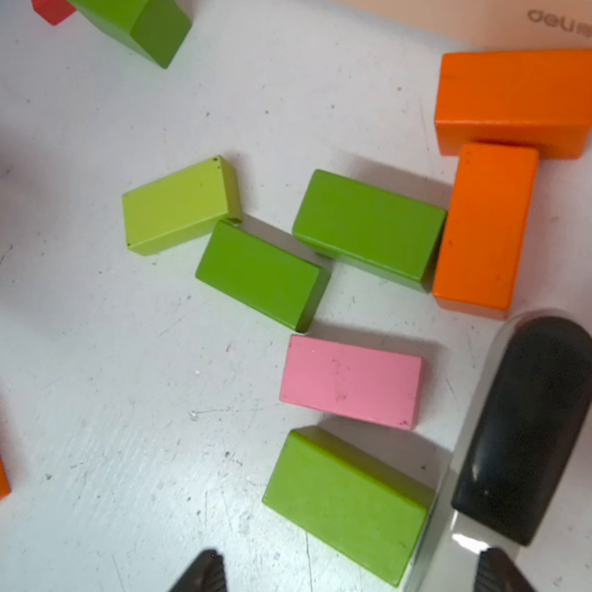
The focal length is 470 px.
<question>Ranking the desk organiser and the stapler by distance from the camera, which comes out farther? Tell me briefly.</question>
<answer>My answer is the desk organiser.</answer>
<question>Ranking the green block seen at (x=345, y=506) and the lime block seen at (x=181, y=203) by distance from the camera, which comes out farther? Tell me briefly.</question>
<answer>My answer is the lime block.</answer>
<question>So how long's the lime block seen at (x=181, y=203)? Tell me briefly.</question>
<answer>Roughly 6.4 centimeters.</answer>
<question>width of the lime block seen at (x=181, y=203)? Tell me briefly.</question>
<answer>3.3 centimeters</answer>
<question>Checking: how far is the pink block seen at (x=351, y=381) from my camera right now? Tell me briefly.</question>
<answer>The depth is 20.0 centimeters.</answer>
